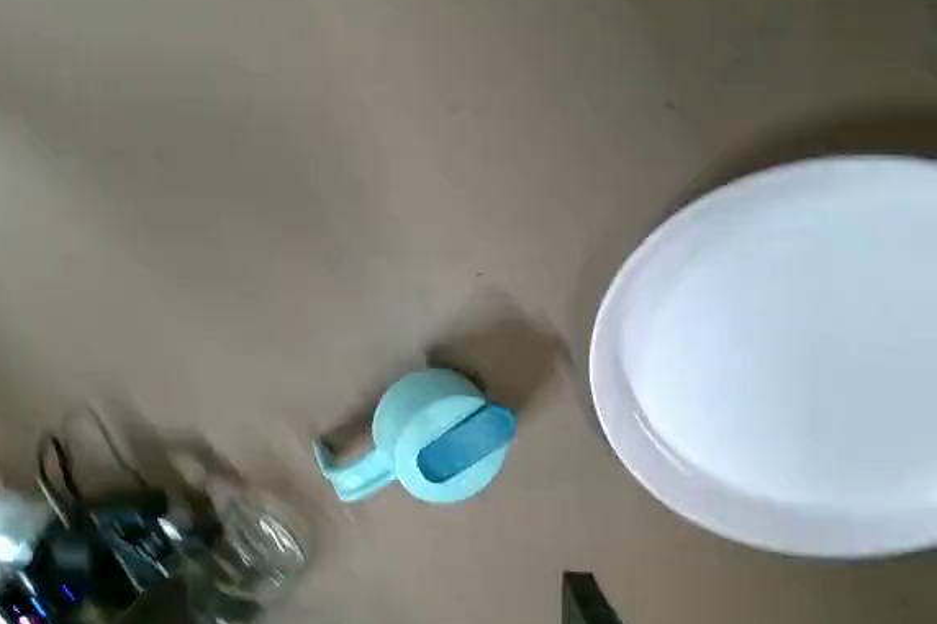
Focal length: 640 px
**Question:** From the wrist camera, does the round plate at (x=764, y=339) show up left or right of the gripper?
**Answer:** right

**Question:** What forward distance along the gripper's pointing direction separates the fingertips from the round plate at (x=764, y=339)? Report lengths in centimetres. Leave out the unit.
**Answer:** 13.0

